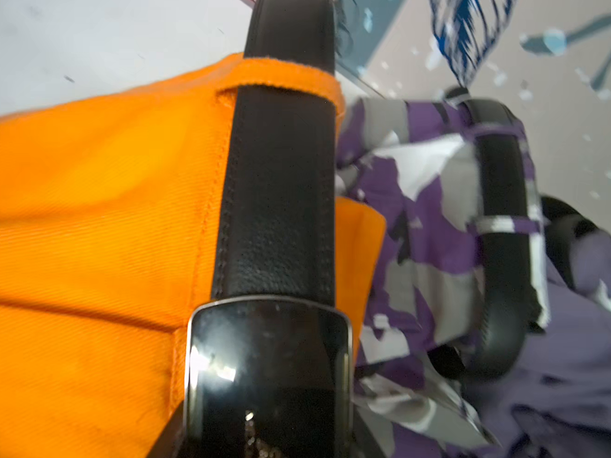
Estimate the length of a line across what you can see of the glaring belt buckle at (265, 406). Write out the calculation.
True size ≈ 3.9 cm
Opposite edges: (184, 406), (351, 406)
Size in the image = 351 - 184 = 167 px
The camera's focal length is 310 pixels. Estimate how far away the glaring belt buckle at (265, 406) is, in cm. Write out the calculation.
Distance = focal length * true size / size in the image = 310 * 3.9 / 167 = 7.2 cm
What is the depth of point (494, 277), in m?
0.264
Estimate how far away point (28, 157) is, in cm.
12.8
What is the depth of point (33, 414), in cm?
10.9
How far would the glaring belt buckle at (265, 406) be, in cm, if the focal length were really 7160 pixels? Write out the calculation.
Distance = focal length * true size / size in the image = 7160 * 3.9 / 167 = 167.2 cm
